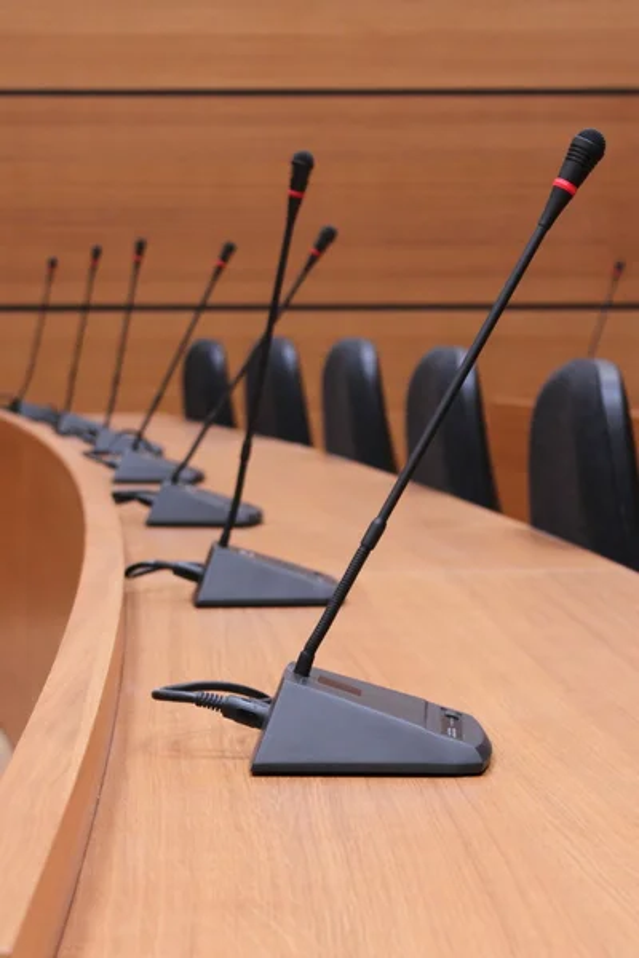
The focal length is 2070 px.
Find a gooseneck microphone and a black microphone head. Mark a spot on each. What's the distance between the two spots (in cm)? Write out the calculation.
Gooseneck microphone: pixel (371, 709), depth ≈ 129.2 cm
Black microphone head: pixel (572, 173), depth ≈ 133.1 cm
Difference in the image plane ≈ 36.5 cm
Depth difference = 133.1 - 129.2 = 3.9 cm
Straight-line distance = sqrt(difference in the image plane^2 + depth difference^2) = sqrt(36.5^2 + 3.9^2) = 36.7 cm
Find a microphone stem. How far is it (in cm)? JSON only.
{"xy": [416, 459], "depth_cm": 131.8}
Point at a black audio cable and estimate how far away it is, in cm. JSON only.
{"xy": [226, 704], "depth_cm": 132.9}
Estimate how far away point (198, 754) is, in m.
1.302
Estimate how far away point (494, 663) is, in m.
1.527
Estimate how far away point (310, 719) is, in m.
1.289
